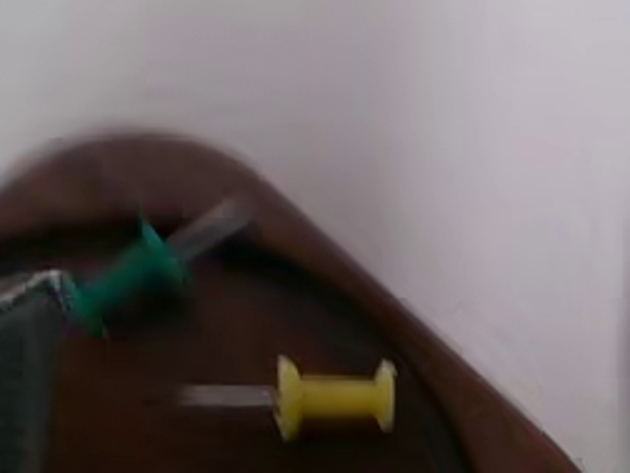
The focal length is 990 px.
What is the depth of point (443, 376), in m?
0.117
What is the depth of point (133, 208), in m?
0.131
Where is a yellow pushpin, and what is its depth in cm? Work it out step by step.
Pixel: (306, 396)
Opposite edges: (181, 399), (393, 399)
Apparent span = 393 - 181 = 212 px
Actual span ~ 2.5 cm
Distance from the camera = focal length * actual span / apparent span = 990 * 2.5 / 212 = 11.7 cm
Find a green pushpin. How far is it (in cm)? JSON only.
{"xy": [156, 264], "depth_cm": 12.4}
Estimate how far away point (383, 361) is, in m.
0.117
